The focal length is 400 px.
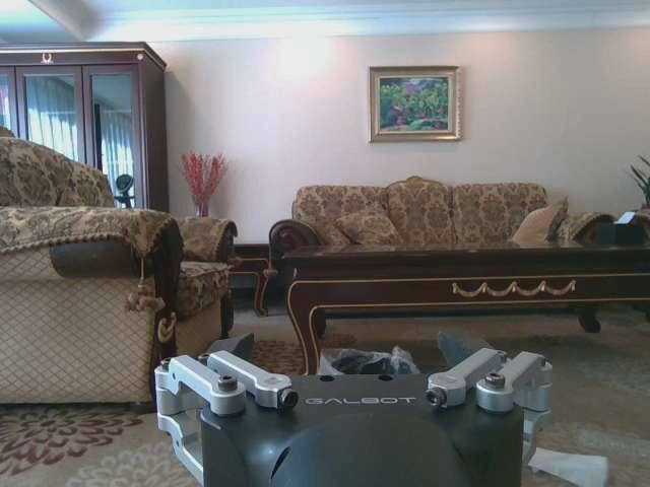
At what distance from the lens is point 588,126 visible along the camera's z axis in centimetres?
345.3

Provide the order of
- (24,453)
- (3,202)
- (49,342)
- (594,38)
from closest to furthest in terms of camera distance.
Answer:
(24,453)
(49,342)
(3,202)
(594,38)

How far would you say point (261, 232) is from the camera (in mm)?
3506

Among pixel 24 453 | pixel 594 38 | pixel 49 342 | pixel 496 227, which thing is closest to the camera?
pixel 24 453

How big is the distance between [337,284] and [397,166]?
2.283 meters

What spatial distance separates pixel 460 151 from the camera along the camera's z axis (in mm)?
3481

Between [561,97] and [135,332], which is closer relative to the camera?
[135,332]

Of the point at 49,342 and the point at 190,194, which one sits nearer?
the point at 49,342

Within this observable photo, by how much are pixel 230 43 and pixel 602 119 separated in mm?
3313

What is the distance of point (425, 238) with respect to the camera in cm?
315.6

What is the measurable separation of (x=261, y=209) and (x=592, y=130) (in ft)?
9.752

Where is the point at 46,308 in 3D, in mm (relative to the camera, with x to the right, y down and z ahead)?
(-879, 185, 1246)

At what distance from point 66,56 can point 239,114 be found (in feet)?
4.422

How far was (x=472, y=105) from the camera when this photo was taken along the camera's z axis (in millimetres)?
3460

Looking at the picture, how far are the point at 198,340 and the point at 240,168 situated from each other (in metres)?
2.122

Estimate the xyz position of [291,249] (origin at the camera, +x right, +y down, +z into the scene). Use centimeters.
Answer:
(-21.7, -0.5, 254.3)

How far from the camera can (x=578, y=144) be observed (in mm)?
3460

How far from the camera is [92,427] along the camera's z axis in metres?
1.205

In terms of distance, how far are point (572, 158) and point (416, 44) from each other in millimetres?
1685

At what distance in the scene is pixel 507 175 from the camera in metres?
3.480

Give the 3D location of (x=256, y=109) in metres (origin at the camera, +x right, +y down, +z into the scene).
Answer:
(-0.609, -1.231, 3.483)

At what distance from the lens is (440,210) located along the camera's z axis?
10.521 feet
